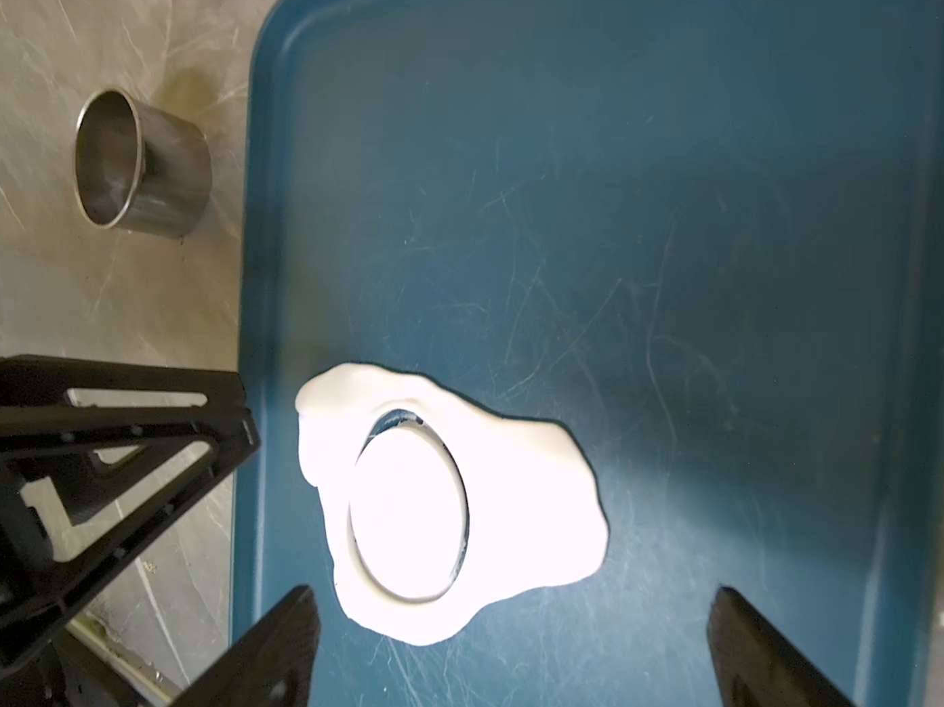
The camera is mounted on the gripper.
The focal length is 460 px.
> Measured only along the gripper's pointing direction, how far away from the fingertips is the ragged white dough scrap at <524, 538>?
About 0.059 metres, forward only.
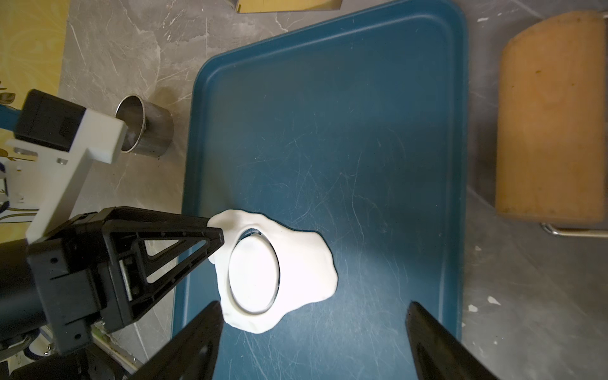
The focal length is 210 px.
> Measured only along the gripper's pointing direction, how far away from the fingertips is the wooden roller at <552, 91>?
About 0.052 metres, forward only.
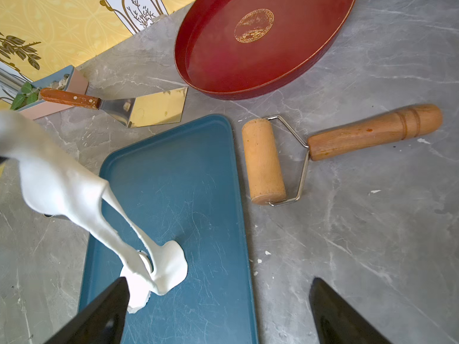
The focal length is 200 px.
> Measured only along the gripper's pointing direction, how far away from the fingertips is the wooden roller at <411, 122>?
About 0.130 metres, forward only.
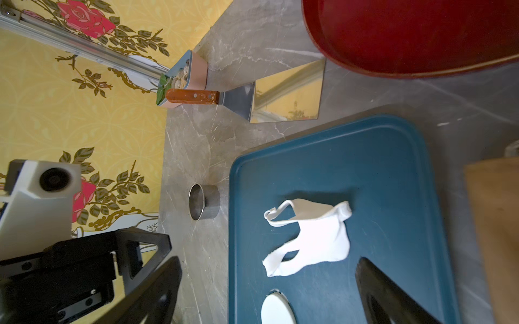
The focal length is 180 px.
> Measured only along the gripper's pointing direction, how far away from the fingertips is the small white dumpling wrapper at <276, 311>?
About 0.065 metres, forward only.
